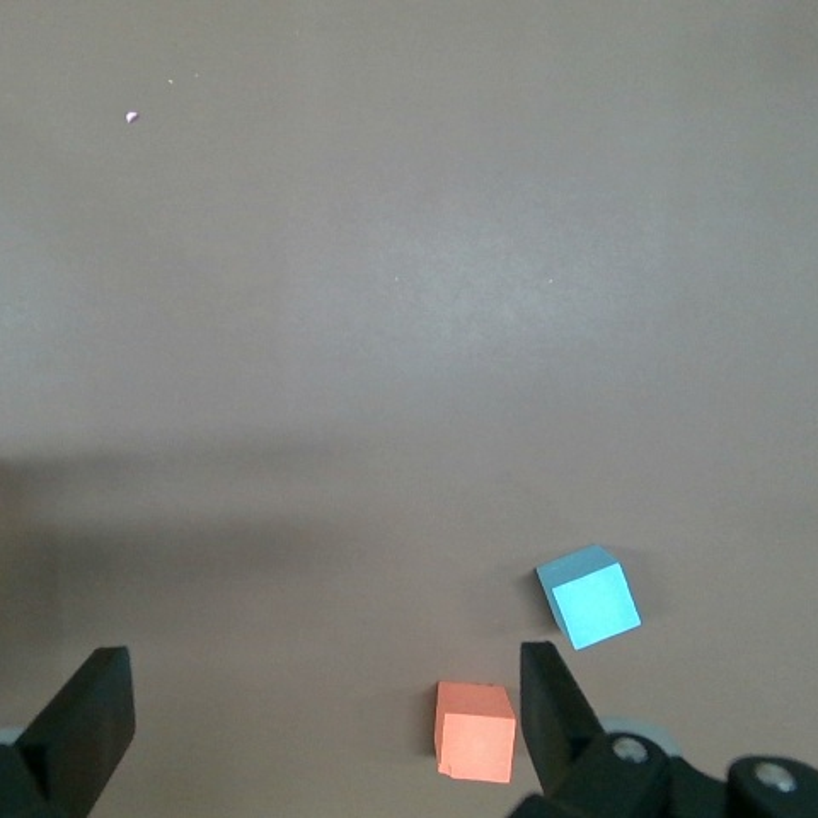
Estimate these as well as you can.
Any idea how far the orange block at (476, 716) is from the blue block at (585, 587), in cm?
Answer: 14.7cm.
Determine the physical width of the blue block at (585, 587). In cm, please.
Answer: 6.6cm.
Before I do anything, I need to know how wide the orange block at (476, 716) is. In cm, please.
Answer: 6.7cm.
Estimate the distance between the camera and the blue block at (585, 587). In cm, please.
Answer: 55.8cm.
